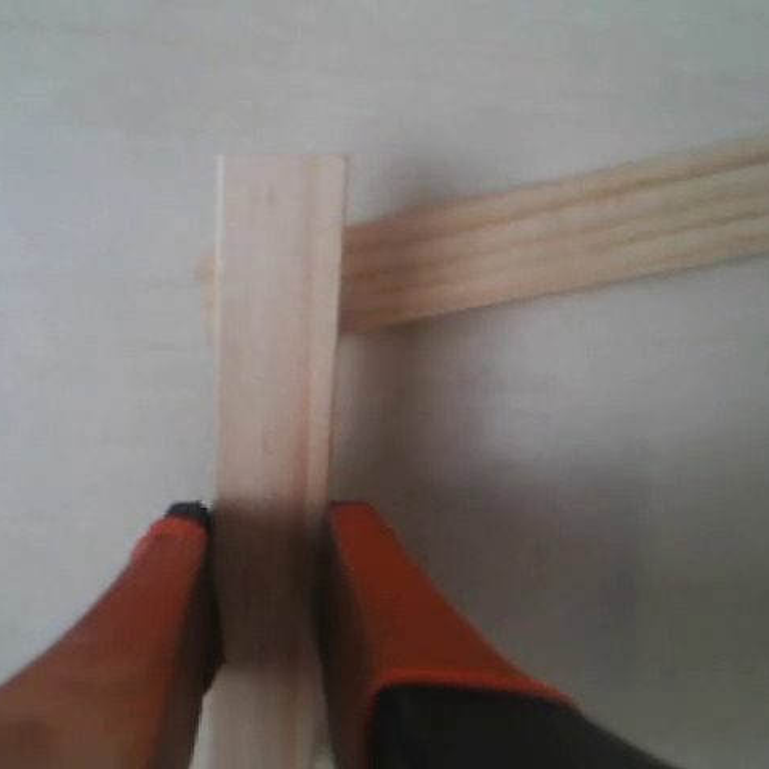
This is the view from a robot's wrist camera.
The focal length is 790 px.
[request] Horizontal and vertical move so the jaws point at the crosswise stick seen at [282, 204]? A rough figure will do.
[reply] Approximately 0 cm to the right and 5 cm up.
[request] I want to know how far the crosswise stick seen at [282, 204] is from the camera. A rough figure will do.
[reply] Somewhere near 10 cm.
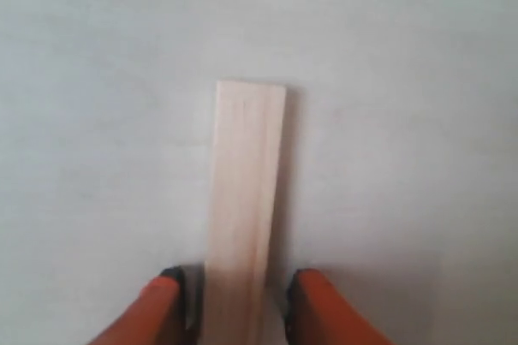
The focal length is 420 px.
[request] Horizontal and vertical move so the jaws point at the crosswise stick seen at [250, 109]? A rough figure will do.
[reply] Approximately 0 cm to the right and 5 cm up.
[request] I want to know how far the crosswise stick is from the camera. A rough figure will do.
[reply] Somewhere near 10 cm.
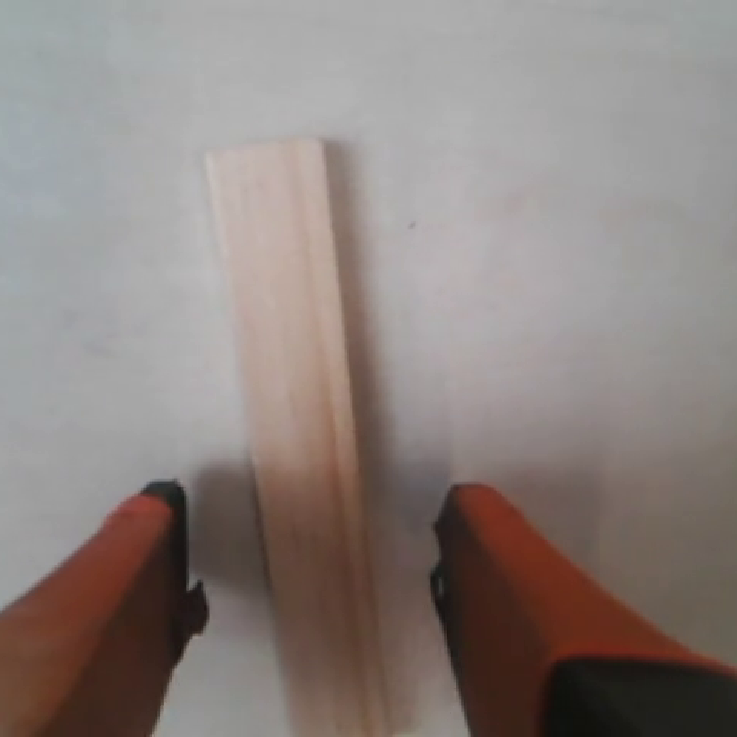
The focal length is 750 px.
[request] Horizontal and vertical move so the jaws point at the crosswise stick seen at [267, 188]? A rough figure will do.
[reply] Approximately 1 cm to the left and 5 cm up.
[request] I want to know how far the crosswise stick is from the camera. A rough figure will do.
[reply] Somewhere near 12 cm.
